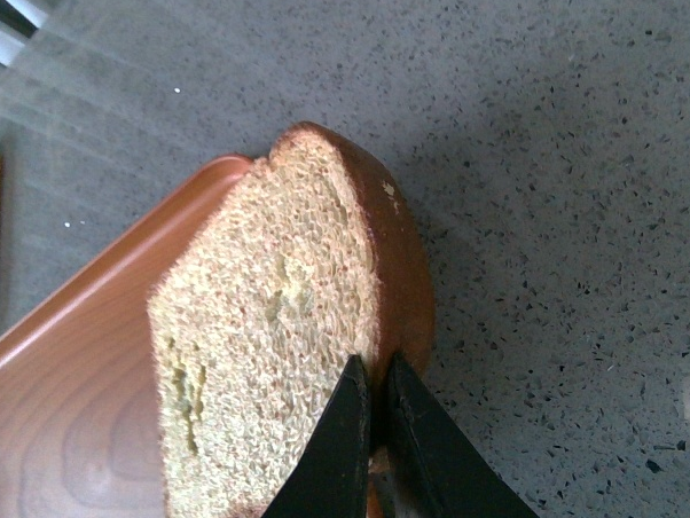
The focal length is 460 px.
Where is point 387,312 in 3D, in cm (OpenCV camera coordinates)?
(0.9, 1.1, 9.6)

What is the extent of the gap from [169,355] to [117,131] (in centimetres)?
21.1

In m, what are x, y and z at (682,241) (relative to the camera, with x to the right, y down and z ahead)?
(0.096, -0.005, 0.129)

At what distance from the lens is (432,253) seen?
0.167 m

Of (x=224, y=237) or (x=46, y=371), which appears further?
(x=46, y=371)

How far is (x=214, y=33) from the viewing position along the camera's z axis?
0.925ft

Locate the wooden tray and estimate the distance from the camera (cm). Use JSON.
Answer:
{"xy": [54, 400], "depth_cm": 26.3}

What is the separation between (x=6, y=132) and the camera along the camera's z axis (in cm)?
42.7

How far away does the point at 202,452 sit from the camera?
148 mm

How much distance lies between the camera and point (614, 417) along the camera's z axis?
127 mm

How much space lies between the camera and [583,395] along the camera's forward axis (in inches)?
5.22

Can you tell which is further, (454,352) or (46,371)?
(46,371)

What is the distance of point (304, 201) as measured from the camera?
0.398 feet

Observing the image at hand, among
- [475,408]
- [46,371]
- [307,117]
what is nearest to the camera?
[475,408]

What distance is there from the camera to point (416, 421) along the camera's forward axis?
77 mm

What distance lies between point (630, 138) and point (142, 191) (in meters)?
0.252

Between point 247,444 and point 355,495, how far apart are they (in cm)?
7.7

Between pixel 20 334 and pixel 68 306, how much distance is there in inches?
2.02
